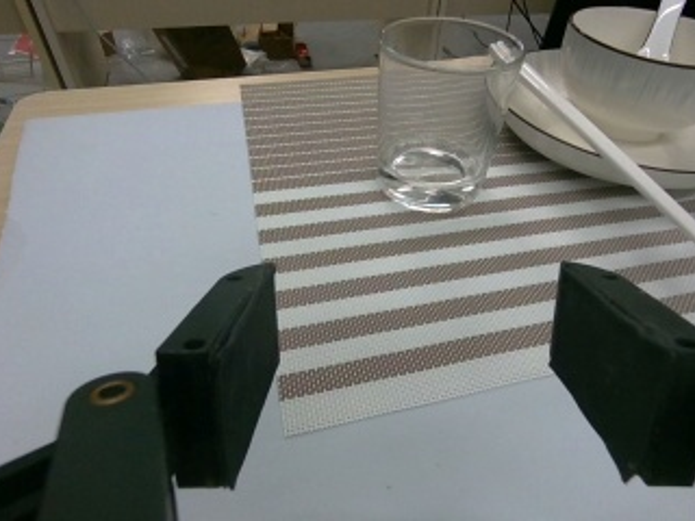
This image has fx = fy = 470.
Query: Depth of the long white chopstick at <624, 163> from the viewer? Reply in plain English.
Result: Along the camera's viewing axis, the long white chopstick at <624, 163> is 23.9 cm out.
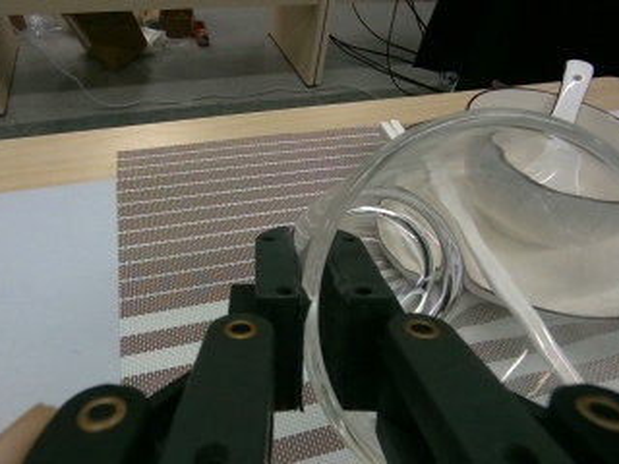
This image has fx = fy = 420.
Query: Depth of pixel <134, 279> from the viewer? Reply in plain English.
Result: Along the camera's viewing axis, pixel <134, 279> is 23.5 cm out.
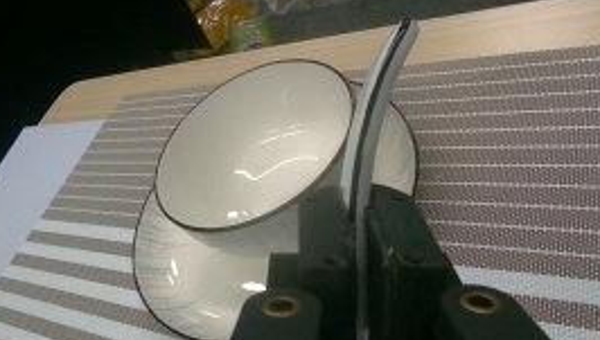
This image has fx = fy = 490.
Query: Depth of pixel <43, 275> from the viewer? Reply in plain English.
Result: Along the camera's viewing axis, pixel <43, 275> is 38.1 cm out.
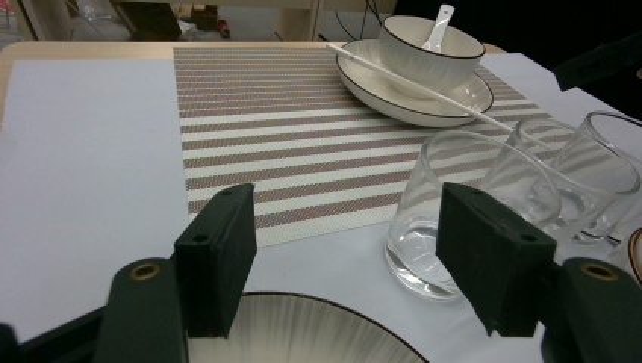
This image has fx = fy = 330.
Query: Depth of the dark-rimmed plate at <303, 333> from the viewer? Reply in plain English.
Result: Along the camera's viewing axis, the dark-rimmed plate at <303, 333> is 15.2 cm out.
